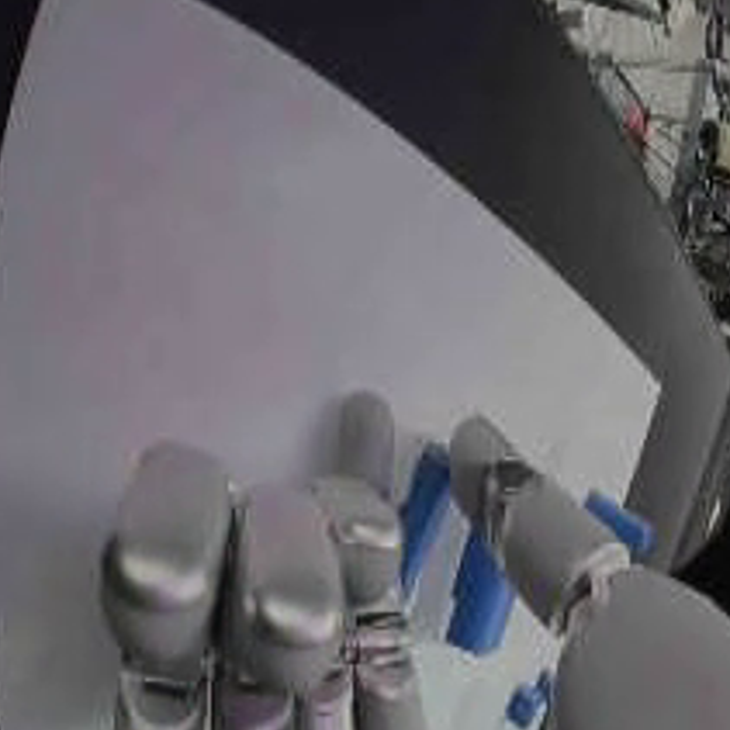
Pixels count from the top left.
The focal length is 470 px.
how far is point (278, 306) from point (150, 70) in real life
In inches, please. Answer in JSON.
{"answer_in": 2.1}
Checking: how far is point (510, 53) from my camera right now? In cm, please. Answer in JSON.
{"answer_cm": 15.1}
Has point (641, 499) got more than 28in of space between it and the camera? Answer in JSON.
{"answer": false}
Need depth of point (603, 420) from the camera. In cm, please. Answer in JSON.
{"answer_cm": 23.6}
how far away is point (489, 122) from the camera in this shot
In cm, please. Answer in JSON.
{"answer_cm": 15.1}
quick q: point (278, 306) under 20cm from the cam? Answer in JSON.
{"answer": true}
